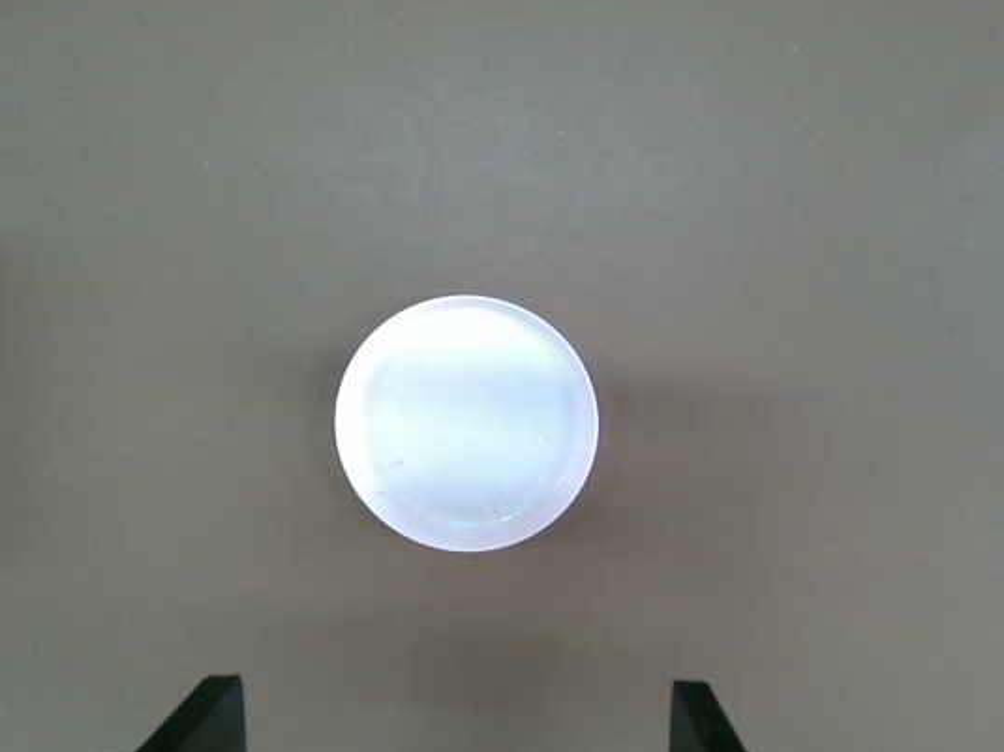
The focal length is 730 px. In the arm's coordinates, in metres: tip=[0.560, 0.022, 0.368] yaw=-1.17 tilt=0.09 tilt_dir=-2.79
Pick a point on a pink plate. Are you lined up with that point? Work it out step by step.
Pink plate: pixel (468, 422)
Going straight down, the gripper lands at: (494, 412)
Offset right in the image ≈ -0.019 m
Offset up in the image ≈ -0.007 m
Image right, in the arm's axes = (cos(yaw), sin(yaw)) = (cos(-1.17), sin(-1.17)) = (0.390, -0.921)
Image up, in the arm's axes = (-sin(yaw), cos(yaw)) = (0.921, 0.390)
Move = offset right · image right + offset up · image up = -0.019 · (0.390, -0.921) + (-0.007) · (0.921, 0.390) = (-0.014, 0.015) m
New position = tip + move = (0.560, 0.022) + (-0.014, 0.015) = (0.546, 0.037) m
Length of the move = √((-0.014)² + 0.015²) = 0.021 m
Lined up (within 0.02 m)? 0.021 ≥ 0.02, so no
